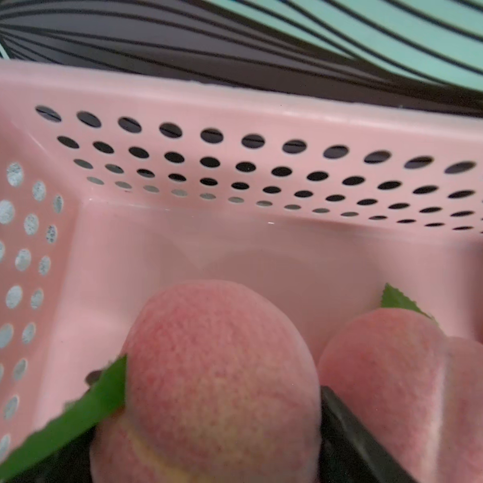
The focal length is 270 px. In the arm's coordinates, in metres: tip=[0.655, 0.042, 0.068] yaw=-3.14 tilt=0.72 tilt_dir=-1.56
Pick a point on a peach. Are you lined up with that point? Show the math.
Peach: pixel (221, 416)
Spot straight below the gripper: (206, 399)
Error right in the image ≈ 0.003 m
Error up in the image ≈ 0.005 m, ignoring height (the point only appears below the landing spot because of the viewpoint)
Image right, in the arm's axes = (cos(yaw), sin(yaw)) = (cos(-3.14), sin(-3.14)) = (-1.000, -0.002)
Image up, in the arm's axes = (-sin(yaw), cos(yaw)) = (0.002, -1.000)
Move = error right × image right + error up × image up = 0.003 × (-1.000, -0.002) + 0.005 × (0.002, -1.000) = (-0.003, -0.005) m
Target = tip + move = (0.655, 0.042) + (-0.003, -0.005) = (0.652, 0.037) m
Length of the move = √((-0.003)² + (-0.005)²) = 0.006 m
Lined up (within 0.02 m)? 0.006 < 0.02, so yes
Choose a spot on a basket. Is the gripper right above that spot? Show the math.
Basket: pixel (137, 185)
Spot straight below the gripper: (206, 399)
Error right in the image ≈ -0.035 m
Error up in the image ≈ 0.087 m
Image right, in the arm's axes = (cos(yaw), sin(yaw)) = (cos(-3.14), sin(-3.14)) = (-1.000, -0.002)
Image up, in the arm's axes = (-sin(yaw), cos(yaw)) = (0.002, -1.000)
Move = error right × image right + error up × image up = -0.035 × (-1.000, -0.002) + 0.087 × (0.002, -1.000) = (0.035, -0.087) m
Target = tip + move = (0.655, 0.042) + (0.035, -0.087) = (0.690, -0.045) m
Length of the move = √(0.035² + (-0.087)²) = 0.094 m
Lined up (within 0.02 m)? 0.094 ≥ 0.02, so no
